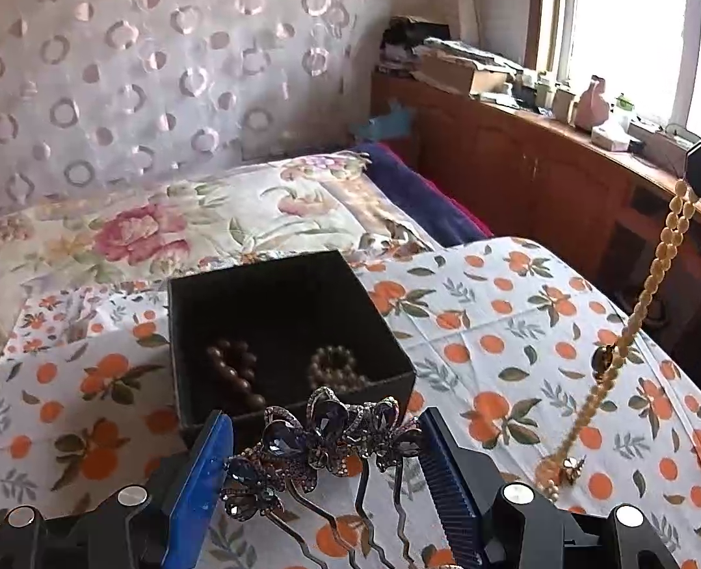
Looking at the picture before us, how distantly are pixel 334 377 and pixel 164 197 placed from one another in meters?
1.053

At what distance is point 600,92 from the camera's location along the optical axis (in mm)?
1190

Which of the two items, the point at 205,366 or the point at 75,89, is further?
the point at 75,89

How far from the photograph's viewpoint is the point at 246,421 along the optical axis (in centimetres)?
17.8

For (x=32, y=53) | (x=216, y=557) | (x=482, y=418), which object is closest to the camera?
(x=216, y=557)

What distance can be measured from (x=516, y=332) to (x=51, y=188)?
2060mm

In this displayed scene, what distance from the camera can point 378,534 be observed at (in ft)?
0.605

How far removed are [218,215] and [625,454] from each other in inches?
39.98

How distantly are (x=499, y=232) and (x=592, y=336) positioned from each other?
1.353m

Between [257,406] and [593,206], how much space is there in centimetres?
132.9

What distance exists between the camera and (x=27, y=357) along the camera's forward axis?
0.255 m

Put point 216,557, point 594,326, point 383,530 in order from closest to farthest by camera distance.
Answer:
1. point 216,557
2. point 383,530
3. point 594,326

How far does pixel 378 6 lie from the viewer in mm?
1790

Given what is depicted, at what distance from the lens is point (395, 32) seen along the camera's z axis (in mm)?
1843

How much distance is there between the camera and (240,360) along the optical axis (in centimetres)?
26.3

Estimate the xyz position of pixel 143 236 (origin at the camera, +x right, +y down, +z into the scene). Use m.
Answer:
(-0.527, -0.131, 0.925)

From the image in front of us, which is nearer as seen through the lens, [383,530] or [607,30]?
[383,530]

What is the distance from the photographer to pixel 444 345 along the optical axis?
30.5cm

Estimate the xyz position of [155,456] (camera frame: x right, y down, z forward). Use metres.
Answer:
(-0.119, 0.105, 0.208)

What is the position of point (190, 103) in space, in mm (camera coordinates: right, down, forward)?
(-754, -894, 1690)

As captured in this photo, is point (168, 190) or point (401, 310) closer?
point (401, 310)

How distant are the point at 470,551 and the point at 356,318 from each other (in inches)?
8.35

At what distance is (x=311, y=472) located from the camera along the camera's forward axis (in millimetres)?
106
